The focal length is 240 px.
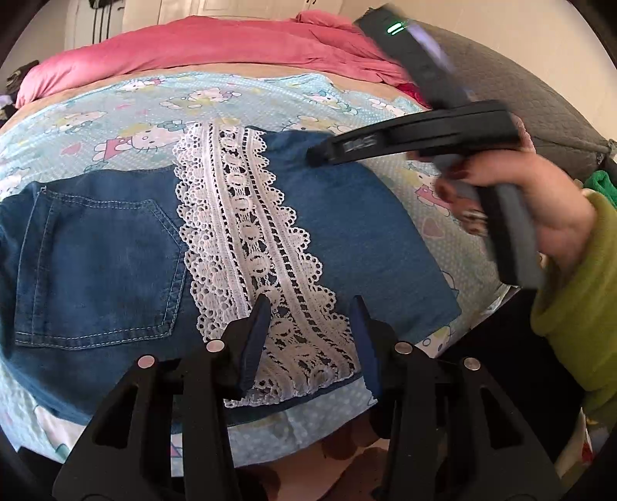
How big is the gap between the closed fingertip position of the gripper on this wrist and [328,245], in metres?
0.044

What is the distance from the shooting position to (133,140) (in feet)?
0.648

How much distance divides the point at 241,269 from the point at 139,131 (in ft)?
0.807

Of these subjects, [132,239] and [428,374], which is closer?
[428,374]

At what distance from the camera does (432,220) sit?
0.726 feet

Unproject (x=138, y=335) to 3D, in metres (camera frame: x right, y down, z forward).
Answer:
(-0.082, 0.043, 0.087)

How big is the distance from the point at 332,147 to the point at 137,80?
0.503 metres

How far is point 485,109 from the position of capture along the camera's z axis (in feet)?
0.253

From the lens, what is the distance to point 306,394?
0.335ft

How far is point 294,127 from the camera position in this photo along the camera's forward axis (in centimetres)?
28.4

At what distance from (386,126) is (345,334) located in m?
0.113

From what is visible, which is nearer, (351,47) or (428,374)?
(428,374)

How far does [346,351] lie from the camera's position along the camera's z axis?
0.369 feet

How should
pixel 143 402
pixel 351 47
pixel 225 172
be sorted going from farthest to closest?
pixel 351 47, pixel 225 172, pixel 143 402

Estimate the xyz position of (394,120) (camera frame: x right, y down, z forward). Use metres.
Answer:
(0.045, -0.065, 0.106)

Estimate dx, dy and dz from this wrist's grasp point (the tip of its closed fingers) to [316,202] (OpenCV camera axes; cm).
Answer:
(0.6, -6.7, 4.3)

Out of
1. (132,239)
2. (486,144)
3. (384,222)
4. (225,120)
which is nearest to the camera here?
(486,144)

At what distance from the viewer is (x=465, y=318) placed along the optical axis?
187 mm

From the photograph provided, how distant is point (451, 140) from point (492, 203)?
0.057 metres

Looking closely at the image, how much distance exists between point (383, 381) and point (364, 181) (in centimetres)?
18.1

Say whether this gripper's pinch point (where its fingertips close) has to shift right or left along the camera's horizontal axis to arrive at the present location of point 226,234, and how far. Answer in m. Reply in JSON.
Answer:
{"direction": "left", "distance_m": 0.046}

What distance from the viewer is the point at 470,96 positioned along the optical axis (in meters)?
0.081

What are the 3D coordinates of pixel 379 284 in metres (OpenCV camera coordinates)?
(0.047, 0.026, 0.151)

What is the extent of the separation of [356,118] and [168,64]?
0.547 m

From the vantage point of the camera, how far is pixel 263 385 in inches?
3.51

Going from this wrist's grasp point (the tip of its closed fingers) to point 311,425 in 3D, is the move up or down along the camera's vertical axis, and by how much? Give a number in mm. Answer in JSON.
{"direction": "down", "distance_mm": 69}

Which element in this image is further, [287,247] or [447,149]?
[287,247]
